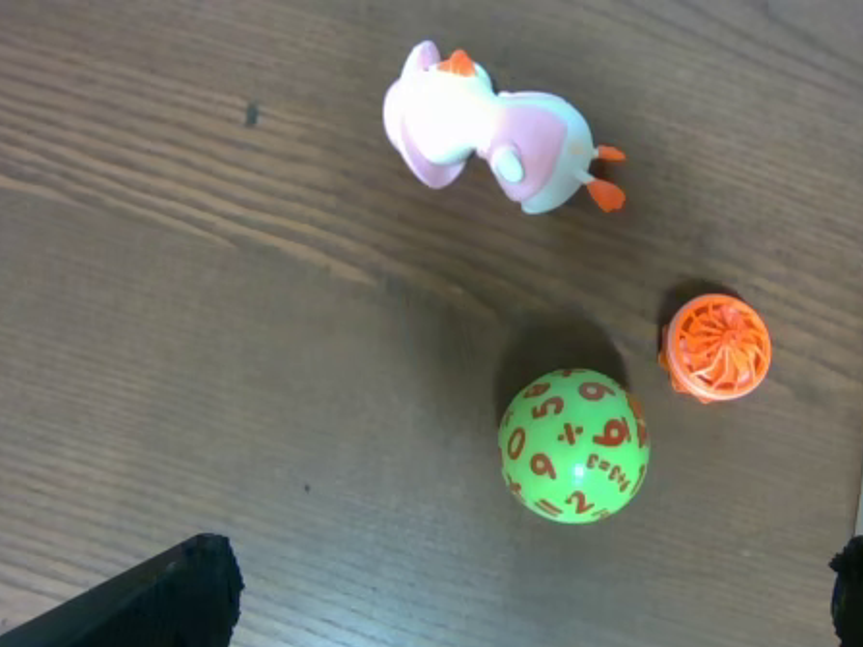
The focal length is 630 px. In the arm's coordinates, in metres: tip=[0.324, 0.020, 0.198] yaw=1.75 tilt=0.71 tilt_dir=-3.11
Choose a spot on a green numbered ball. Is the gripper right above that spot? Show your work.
Green numbered ball: at (574, 443)
Going straight down, the gripper lands at: (467, 526)
Offset right in the picture ≈ 0.038 m
Offset up in the picture ≈ 0.034 m
Picture right, in the arm's axes = (cos(yaw), sin(yaw)) = (cos(1.75), sin(1.75)) = (-0.178, 0.984)
Picture up, in the arm's axes = (-sin(yaw), cos(yaw)) = (-0.984, -0.178)
Move = offset right × picture right + offset up × picture up = 0.038 × (-0.178, 0.984) + 0.034 × (-0.984, -0.178) = (-0.040, 0.031) m
New position = tip + move = (0.324, 0.020) + (-0.040, 0.031) = (0.284, 0.051) m
Distance to move = √((-0.040)² + 0.031²) = 0.051 m
Lined up (within 0.02 m)? 0.051 ≥ 0.02, so no
